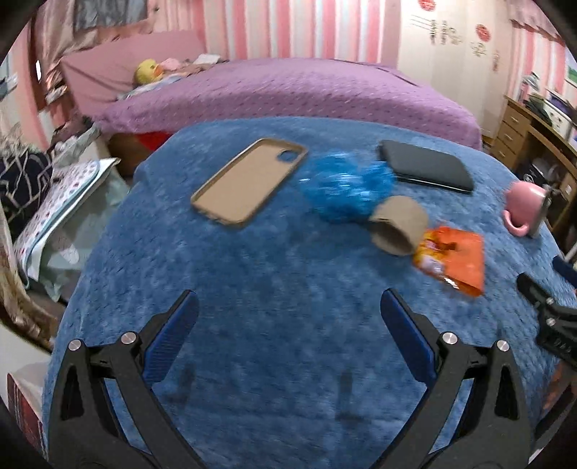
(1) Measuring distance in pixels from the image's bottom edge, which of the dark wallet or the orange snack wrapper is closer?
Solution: The orange snack wrapper
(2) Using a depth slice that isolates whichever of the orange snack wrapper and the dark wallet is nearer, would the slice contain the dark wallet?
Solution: No
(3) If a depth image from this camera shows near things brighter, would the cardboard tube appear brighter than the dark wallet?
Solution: Yes
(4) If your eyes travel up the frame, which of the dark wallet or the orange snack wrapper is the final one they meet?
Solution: The dark wallet
